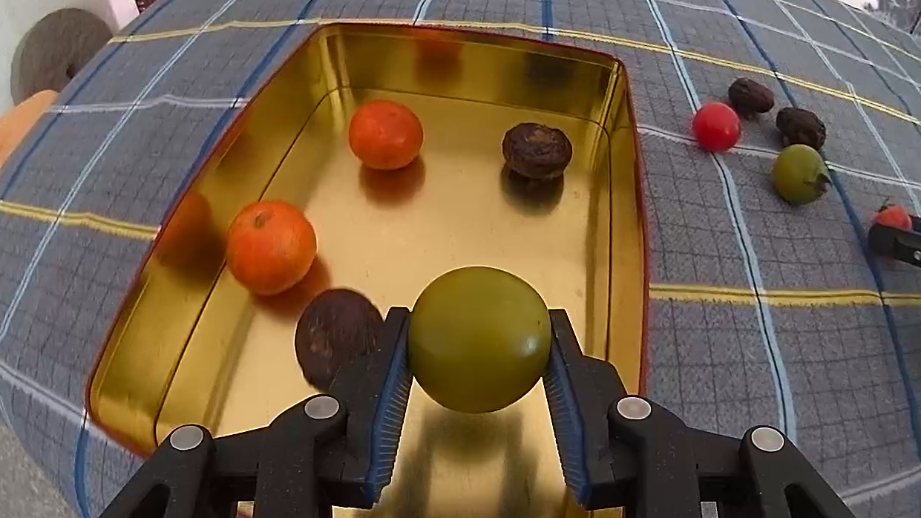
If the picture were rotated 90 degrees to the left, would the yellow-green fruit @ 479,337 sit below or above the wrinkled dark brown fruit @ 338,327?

above

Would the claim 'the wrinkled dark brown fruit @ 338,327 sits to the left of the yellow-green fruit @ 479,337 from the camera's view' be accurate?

yes

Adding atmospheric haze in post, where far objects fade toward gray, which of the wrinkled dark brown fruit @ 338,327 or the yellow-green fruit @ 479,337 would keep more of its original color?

the yellow-green fruit

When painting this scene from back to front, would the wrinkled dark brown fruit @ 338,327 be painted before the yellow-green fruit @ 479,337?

yes

